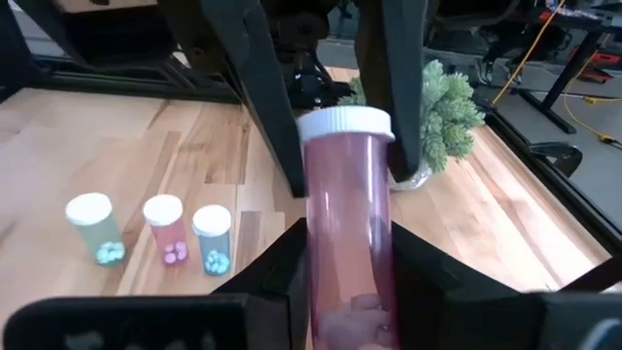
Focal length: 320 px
Operator: What's the hand-relative offset to the pink medicine bottle located at <347, 224> (centimeters)?
Robot: 0.3 centimetres left; 1.4 centimetres up; 2.2 centimetres back
